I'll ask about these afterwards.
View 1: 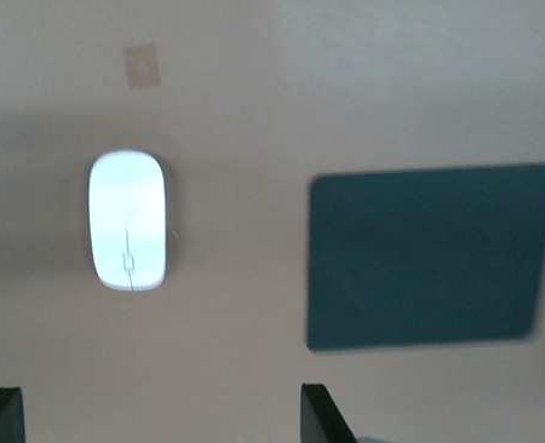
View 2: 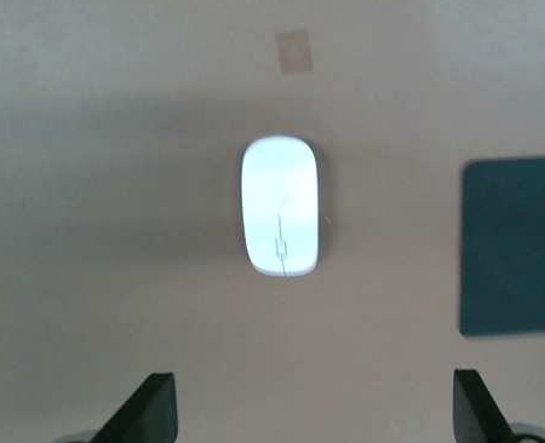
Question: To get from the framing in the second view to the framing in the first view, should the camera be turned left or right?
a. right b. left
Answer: a

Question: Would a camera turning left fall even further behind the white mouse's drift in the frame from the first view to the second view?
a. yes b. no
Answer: a

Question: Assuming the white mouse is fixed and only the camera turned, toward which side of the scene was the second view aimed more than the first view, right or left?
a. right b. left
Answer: b

